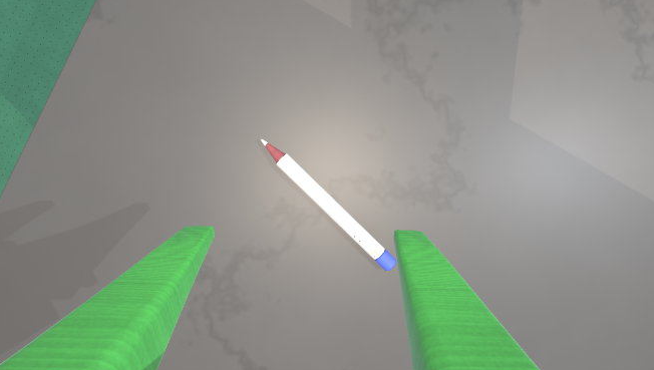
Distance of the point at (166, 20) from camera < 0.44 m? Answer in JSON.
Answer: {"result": true}
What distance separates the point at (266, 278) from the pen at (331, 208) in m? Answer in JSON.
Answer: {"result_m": 0.069}
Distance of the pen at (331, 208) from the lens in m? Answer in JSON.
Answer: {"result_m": 0.251}
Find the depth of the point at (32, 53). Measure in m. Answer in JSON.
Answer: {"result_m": 1.168}
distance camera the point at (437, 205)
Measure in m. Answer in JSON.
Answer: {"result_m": 0.261}
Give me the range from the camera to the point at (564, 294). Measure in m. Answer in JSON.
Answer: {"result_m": 0.263}
